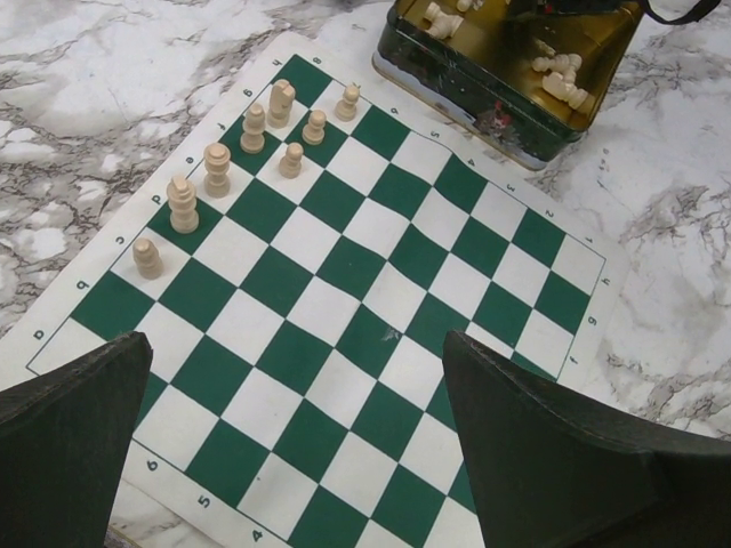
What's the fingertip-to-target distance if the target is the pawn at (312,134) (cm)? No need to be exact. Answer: 25 centimetres.
